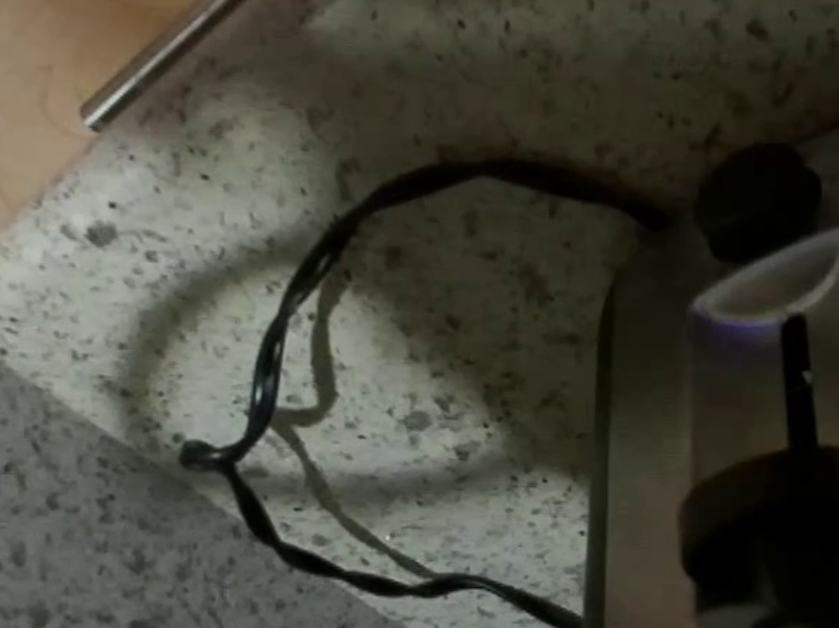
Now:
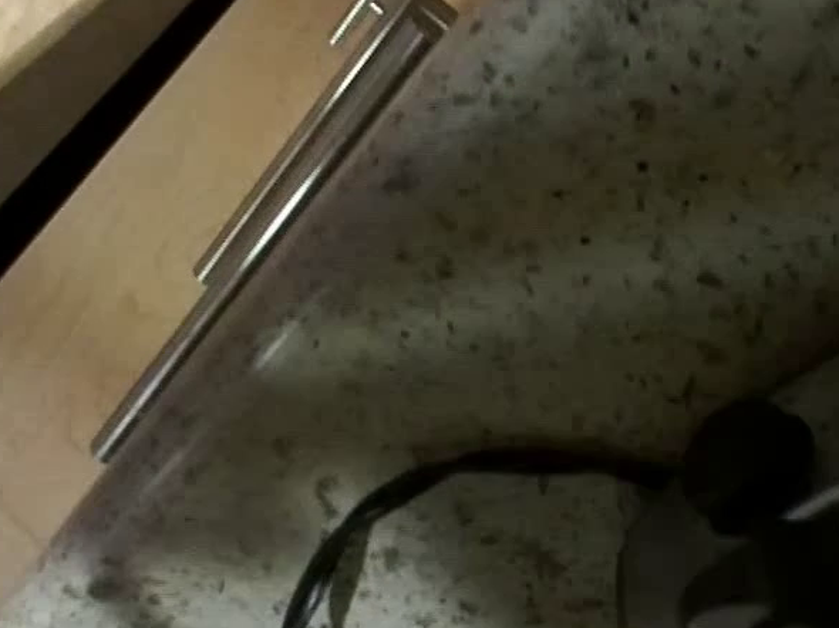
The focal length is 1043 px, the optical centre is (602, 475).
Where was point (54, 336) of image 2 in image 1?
out of view
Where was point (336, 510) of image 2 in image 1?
[351, 196]
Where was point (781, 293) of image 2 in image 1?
[816, 58]
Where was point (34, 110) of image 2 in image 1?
out of view
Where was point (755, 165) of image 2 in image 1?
out of view
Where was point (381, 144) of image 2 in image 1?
out of view
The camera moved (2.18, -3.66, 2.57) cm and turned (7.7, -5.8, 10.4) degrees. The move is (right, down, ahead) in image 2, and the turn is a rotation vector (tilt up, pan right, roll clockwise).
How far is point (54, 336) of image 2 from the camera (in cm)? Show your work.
Match in image 1: out of view, so can't triangulate
Depth ≈ 45.8 cm
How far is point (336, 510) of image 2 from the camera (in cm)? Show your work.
Match in image 1: (351, 196)
Lens distortion: small
Corrected for the turn = (351, 196) rotated by (-7.7, 5.8, -10.4) degrees = (433, 383)
Parallax in y = 383 − 510 = -127 px
Pixels from centre = 383 − 475 = -92 px
Depth = (focal length × move down − pixels from centre × move ahead) ÷ parallax = (1043 × (-3.66) − (-92) × 2.57) ÷ (-127) = (-3817.38 − (-236.44)) ÷ (-127) = -3580.94 ÷ (-127) = 28.2 cm
